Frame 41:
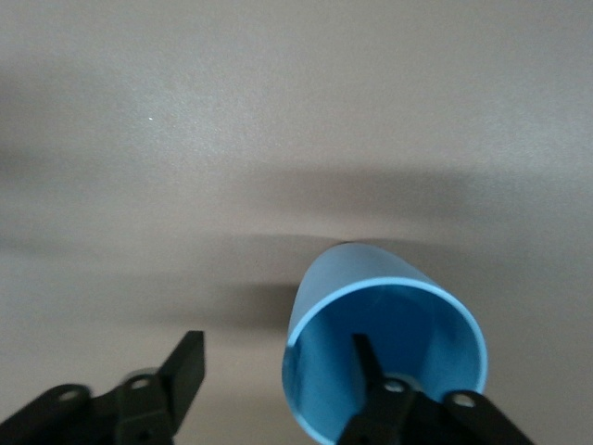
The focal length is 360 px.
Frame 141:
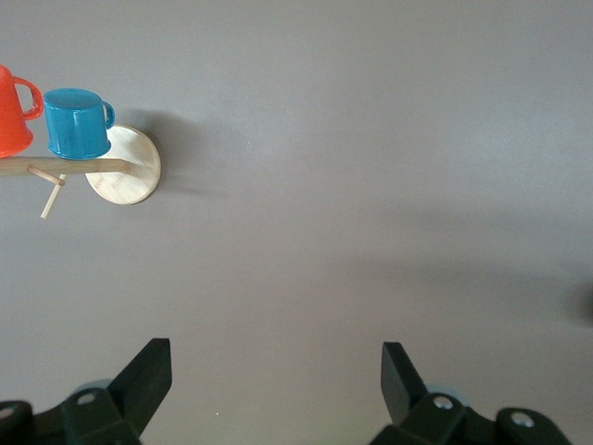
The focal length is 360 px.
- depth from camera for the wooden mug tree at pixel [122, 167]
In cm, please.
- 58.5 centimeters
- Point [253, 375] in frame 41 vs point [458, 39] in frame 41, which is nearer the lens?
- point [458, 39] in frame 41
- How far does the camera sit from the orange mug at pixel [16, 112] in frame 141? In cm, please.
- 34.3 centimeters
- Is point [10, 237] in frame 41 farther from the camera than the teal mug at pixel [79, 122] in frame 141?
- no
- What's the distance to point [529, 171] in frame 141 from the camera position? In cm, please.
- 55.8 centimeters
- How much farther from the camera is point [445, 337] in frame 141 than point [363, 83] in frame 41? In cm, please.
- 39.9 centimeters
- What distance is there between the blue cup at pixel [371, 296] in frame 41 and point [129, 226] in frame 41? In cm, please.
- 16.6 centimeters
